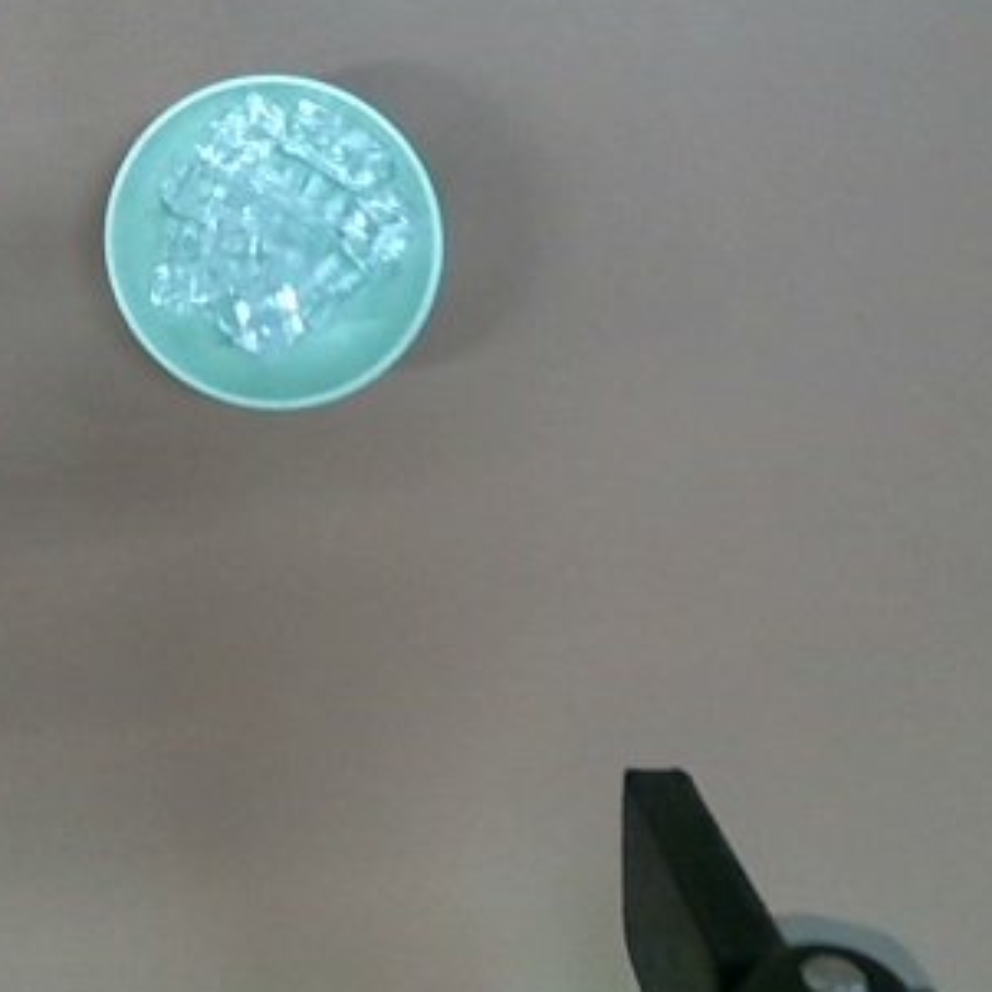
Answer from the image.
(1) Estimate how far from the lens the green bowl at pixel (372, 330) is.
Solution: Approx. 52.0 centimeters.
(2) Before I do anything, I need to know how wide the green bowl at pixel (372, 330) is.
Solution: Approx. 13.4 centimeters.
